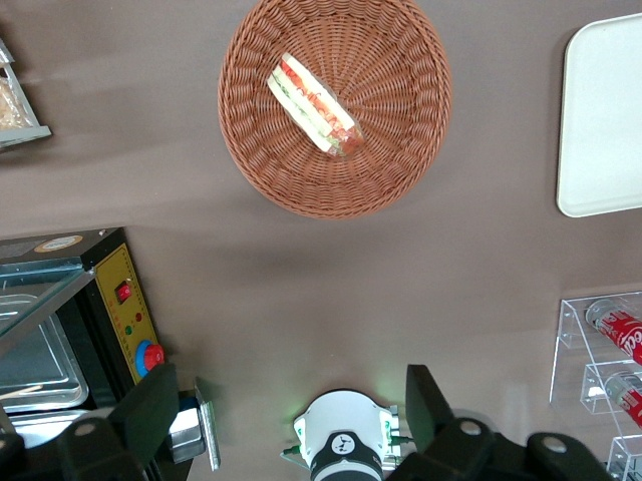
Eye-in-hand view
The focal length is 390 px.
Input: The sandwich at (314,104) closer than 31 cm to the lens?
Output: No
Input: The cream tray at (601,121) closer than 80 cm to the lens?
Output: Yes
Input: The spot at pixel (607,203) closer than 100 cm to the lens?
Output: Yes
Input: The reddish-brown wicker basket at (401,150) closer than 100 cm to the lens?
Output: Yes
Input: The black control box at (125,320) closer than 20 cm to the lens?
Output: No
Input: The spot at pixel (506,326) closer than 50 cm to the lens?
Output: No
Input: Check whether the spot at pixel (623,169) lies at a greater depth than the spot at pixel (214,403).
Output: No
